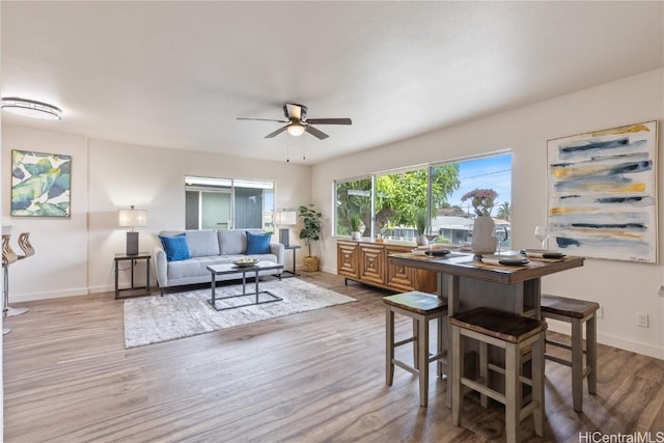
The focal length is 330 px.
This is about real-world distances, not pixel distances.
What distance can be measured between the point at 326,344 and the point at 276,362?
0.54 metres

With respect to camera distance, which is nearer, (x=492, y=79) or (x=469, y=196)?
(x=492, y=79)

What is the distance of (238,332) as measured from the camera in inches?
135

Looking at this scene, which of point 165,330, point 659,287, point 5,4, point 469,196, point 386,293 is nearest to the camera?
point 5,4

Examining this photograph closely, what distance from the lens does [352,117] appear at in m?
4.02

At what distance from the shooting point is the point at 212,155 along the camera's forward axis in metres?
6.25

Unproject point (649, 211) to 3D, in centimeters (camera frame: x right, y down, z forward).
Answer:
(276, -9, 282)

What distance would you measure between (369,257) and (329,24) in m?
3.62

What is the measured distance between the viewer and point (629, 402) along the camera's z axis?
2162 millimetres

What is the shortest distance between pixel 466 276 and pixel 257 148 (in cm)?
473

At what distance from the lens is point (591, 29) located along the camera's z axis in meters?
2.22

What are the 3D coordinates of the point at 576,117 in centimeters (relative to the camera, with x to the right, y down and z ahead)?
(243, -103, 324)

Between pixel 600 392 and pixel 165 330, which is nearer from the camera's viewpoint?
pixel 600 392

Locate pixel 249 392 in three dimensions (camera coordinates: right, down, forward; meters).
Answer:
(-0.58, 1.21, 2.31)

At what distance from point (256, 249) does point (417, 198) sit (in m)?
3.07

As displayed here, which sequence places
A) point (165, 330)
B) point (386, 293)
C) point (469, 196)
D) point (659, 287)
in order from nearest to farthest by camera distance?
point (659, 287) < point (165, 330) < point (469, 196) < point (386, 293)

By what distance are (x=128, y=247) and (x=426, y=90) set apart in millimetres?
4780

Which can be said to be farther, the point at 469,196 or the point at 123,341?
the point at 469,196

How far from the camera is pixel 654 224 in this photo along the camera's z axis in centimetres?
281

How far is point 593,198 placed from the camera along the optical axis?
3.11 m

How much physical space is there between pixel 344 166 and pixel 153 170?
11.4ft

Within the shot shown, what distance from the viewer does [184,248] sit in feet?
17.6

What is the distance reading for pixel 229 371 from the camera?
8.51 feet
